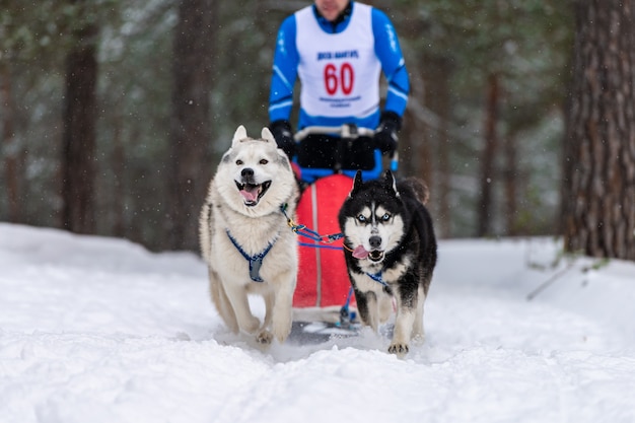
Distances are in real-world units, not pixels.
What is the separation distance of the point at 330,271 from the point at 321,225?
1.13ft

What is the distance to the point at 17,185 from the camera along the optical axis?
39.2 meters

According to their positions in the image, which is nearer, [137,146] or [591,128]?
[591,128]

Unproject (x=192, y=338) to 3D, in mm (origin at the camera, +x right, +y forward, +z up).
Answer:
(-851, 9617, -862)

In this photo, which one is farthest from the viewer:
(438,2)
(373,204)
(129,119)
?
(129,119)

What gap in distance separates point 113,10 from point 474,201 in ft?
106

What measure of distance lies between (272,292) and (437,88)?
25732 millimetres

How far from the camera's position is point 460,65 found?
27.3 metres

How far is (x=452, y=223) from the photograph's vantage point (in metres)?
52.4

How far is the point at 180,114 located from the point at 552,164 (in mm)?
29335

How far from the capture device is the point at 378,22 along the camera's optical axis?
10375 millimetres

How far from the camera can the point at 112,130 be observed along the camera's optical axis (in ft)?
138

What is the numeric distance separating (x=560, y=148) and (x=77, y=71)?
20.9 m

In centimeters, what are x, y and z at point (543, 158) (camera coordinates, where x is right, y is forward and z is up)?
(749, 4697, 175)

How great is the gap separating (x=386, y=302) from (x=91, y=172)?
14.5 m

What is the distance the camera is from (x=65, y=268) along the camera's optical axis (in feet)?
48.7

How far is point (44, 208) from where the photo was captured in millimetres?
51250

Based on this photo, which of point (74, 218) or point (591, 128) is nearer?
point (591, 128)

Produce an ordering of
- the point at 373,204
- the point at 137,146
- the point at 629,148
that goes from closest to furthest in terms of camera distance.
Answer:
1. the point at 373,204
2. the point at 629,148
3. the point at 137,146

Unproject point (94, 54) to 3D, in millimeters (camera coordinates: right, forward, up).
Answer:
(-3321, 21109, 2345)

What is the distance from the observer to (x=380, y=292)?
867cm

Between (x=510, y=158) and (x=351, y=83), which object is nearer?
(x=351, y=83)

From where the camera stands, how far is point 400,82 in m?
10.5
